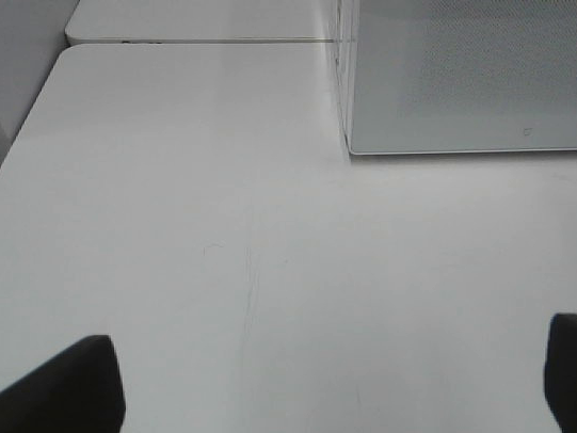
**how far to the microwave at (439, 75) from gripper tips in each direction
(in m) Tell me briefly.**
The move is 0.100m right, 0.036m up and 0.394m forward.

